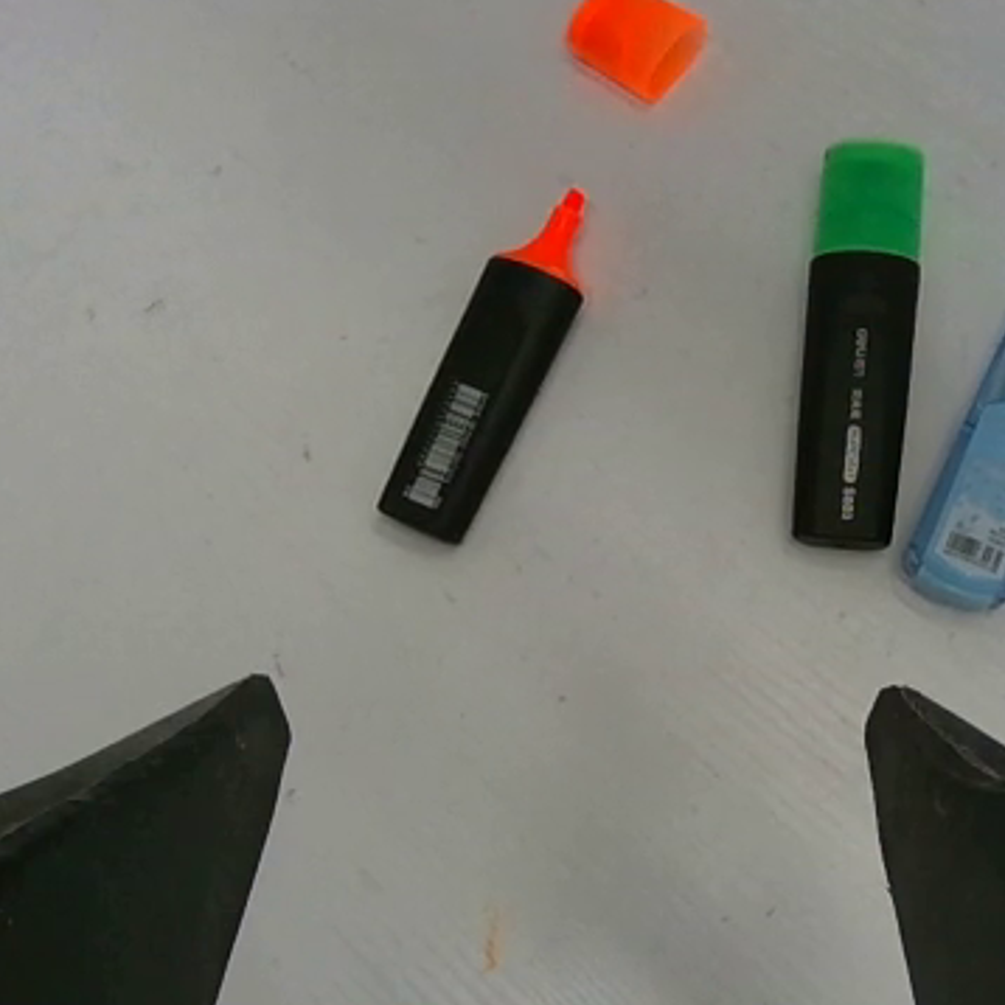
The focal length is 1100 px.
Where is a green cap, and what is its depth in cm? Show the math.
Pixel: (871, 209)
Edges: (821, 196), (922, 201)
Size in the image = sqrt((922 - 821)^2 + (201 - 196)^2) = 101 px
True size ≈ 2.5 cm
Distance = focal length * true size / size in the image = 1100 * 2.5 / 101 = 27.2 cm
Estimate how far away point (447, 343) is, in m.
0.297
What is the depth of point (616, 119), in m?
0.307
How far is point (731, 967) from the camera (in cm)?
25.3
